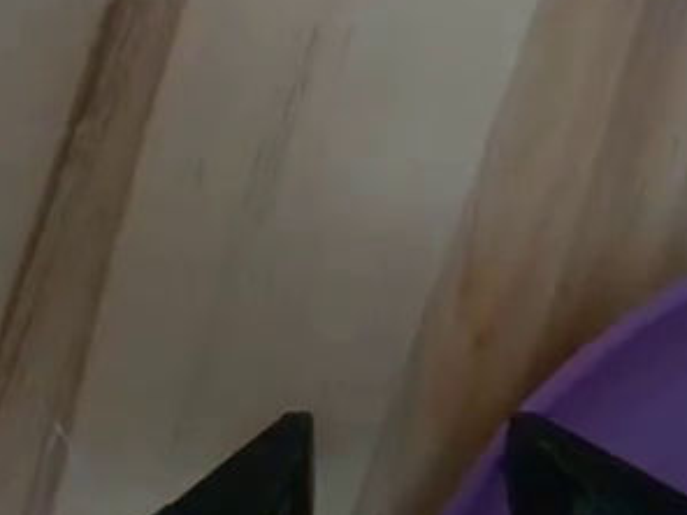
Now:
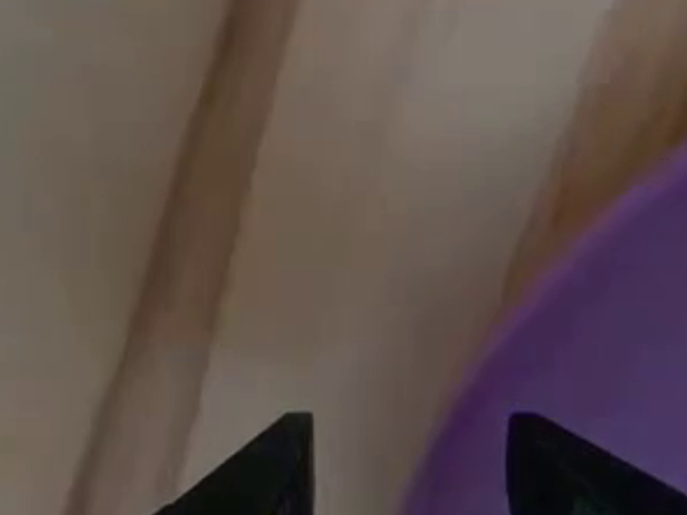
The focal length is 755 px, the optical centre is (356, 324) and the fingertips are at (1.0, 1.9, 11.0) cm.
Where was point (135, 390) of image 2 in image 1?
out of view
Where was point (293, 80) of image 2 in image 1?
[163, 145]
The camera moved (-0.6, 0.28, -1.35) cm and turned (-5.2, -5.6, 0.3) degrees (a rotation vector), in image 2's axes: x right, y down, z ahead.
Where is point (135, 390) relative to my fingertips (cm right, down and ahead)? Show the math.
Match in image 1: out of view, so can't triangulate
Estimated depth ≈ 11.6 cm
Right of the camera = (x - centre x) · depth / focal length = (135 - 356) · 11.6 / 755 = -3.4 cm
Down from the camera = (y - centre y) · depth / focal length = (390 - 324) · 11.6 / 755 = 1.0 cm
Offset = (right, down, depth) - fingertips = (-3.4, 1.0, 11.6) - (1.0, 1.9, 11.0) = (-4.4, -0.9, 0.6) cm
Between the fingers? maybe
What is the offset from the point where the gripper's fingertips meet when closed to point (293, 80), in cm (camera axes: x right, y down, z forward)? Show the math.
Match in image 1: (163, 145)
Lens distortion: small
Corrected for the turn = (163, 145) rotated by (5.2, 5.6, -0.3) degrees = (235, 76)
Shift in x = 235 - 293 = -58 px
Pixels from centre = 235 - 356 = -121 px
Depth = (focal length · move right - pixels from centre · move ahead) / shift = (755 · (-0.6) - (-121) · (-1.35)) / (-58) = (-453 - 163.35) / (-58) = -616.35 / (-58) = 10.6 cm
Right of the camera = (x - centre x) · depth / focal length = (293 - 356) · 10.6 / 755 = -0.9 cm
Down from the camera = (y - centre y) · depth / focal length = (80 - 324) · 10.6 / 755 = -3.4 cm
Offset = (right, down, depth) - fingertips = (-0.9, -3.4, 10.6) - (1.0, 1.9, 11.0) = (-1.9, -5.3, -0.4) cm
Between the fingers? no
